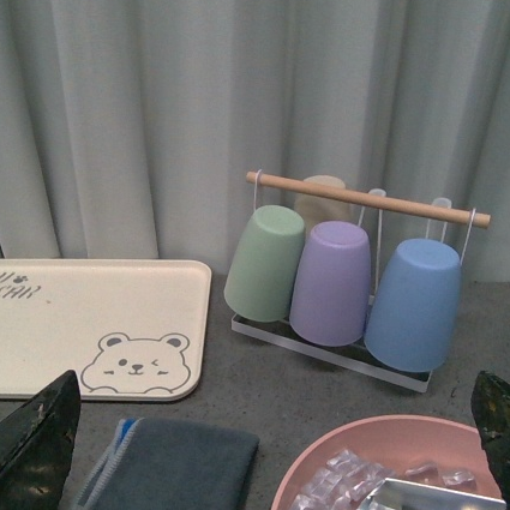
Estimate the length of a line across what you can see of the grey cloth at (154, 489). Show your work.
Actual size ~ 12.5 cm
Edge pixels: (88, 484), (243, 496)
Size in the image = sqrt((243 - 88)**2 + (496 - 484)**2) = 155 px
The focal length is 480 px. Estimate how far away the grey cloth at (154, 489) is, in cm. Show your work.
Distance from the camera = focal length * actual size / size in the image = 480 * 12.5 / 155 = 38.7 cm
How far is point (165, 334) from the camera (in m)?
0.57
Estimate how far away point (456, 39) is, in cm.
53.4
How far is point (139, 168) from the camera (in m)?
0.62
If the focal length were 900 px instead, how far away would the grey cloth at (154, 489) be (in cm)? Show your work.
Distance from the camera = focal length * actual size / size in the image = 900 * 12.5 / 155 = 72.6 cm
